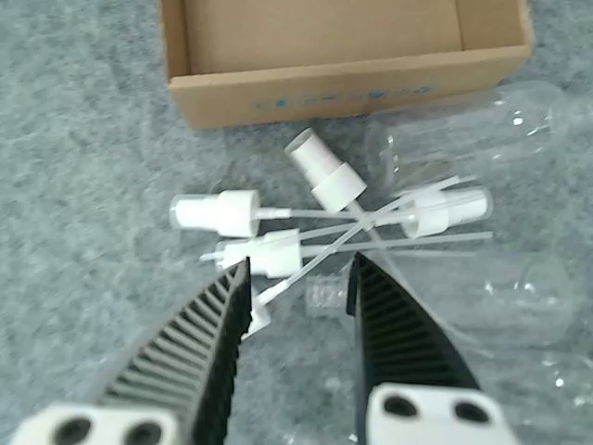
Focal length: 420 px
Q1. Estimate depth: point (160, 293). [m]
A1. Roughly 0.208 m

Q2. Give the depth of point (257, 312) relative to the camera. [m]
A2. Roughly 0.193 m

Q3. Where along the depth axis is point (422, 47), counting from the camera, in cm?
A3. Roughly 21.7 cm

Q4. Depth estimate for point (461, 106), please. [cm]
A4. Roughly 20.6 cm

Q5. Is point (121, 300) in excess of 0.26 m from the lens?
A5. No

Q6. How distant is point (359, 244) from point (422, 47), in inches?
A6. Roughly 4.2 in

